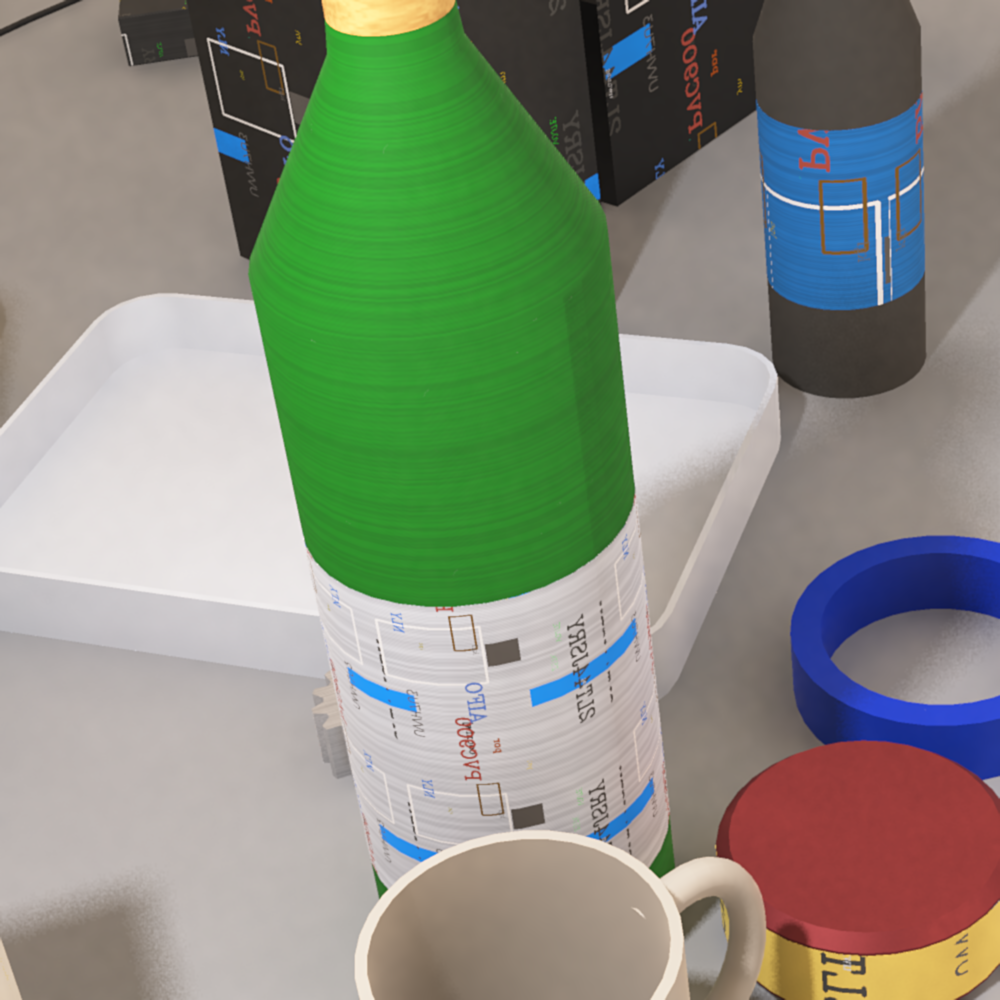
(1) I'd like the distance from the camera to the can at (870, 872). Report lengths in centimeters. A rough figure will do. Answer in JSON.
Solution: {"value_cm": 67}
(2) I'd like the distance from the camera to the spot at (267, 840). Report lengths in centimeters. A rough figure will do. Answer in JSON.
Solution: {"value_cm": 76}
(3) I'd like the distance from the camera to the spot at (881, 42). Report lengths in centimeters. A rough figure will do. Answer in JSON.
Solution: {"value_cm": 83}
(4) I'd like the distance from the camera to the spot at (565, 841). Report lengths in centimeters. A rough figure will do. Answer in JSON.
Solution: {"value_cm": 60}
(5) I'd like the distance from the camera to the spot at (441, 692). Report lengths in centimeters. A rough figure will do. Answer in JSON.
Solution: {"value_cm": 61}
(6) I'd like the distance from the camera to the spot at (171, 910). Report lengths in centimeters. A rough figure will do. Answer in JSON.
Solution: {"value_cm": 74}
(7) Camera distance of the spot at (627, 509)? Report lengths in centimeters. A rough figure will do. Answer in JSON.
Solution: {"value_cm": 61}
